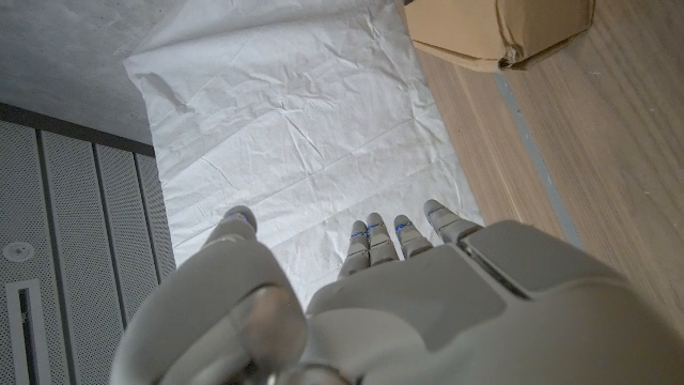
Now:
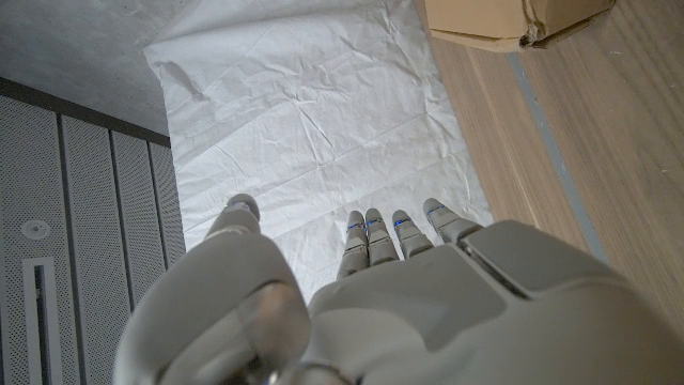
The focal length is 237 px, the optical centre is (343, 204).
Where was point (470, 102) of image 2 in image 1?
[456, 108]
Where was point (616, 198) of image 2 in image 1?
[601, 214]
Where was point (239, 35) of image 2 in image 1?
[222, 45]
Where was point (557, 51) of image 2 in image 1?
[538, 68]
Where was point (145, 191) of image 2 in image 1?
[134, 205]
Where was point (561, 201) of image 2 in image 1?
[548, 212]
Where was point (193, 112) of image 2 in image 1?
[178, 125]
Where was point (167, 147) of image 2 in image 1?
[154, 158]
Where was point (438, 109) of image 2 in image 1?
[425, 114]
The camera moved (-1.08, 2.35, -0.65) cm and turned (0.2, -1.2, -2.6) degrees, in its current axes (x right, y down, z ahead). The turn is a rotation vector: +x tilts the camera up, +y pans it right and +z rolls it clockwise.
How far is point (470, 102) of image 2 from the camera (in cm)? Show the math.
Same point in image 1: (456, 108)
Lens distortion: small, but non-square pixels can throw off triangulation
Estimated depth ~ 44.1 cm
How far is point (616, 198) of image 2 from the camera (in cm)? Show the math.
Same point in image 1: (601, 214)
Lens distortion: small
Without the rotation = (601, 214) rotated by (-0.2, 1.2, 2.6) degrees = (611, 227)
Parallax in y = 227 - 198 = 29 px
Pixels from centre = 227 - 204 = 23 px
Depth = (focal length * move down - pixels from centre * move ahead) / parallax = (237 * 2.35 - 23 * (-0.65)) / 29 = (556.95 - (-14.95)) / 29 = 571.9 / 29 = 19.7 cm
